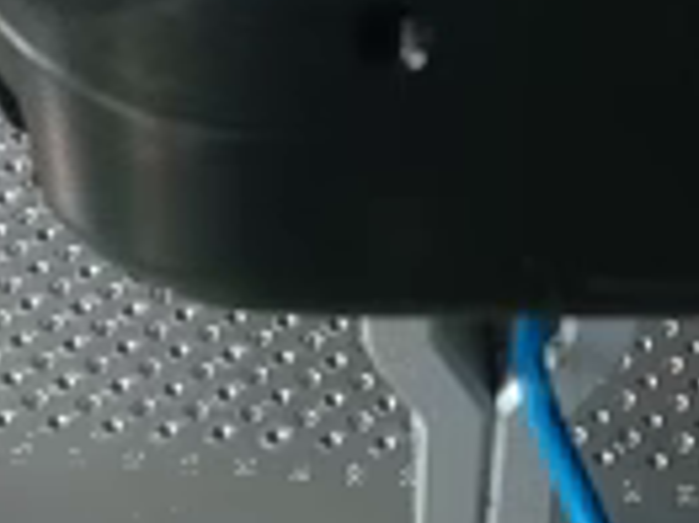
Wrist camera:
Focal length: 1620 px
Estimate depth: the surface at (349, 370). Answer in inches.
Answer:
24.1 in
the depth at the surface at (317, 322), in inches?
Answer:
24.8 in
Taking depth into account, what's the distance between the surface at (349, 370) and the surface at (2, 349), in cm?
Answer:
13.1 cm
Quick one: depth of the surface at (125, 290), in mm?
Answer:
638 mm
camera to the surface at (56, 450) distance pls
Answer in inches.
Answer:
22.7 in
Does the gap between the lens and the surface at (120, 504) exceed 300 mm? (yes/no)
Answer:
yes
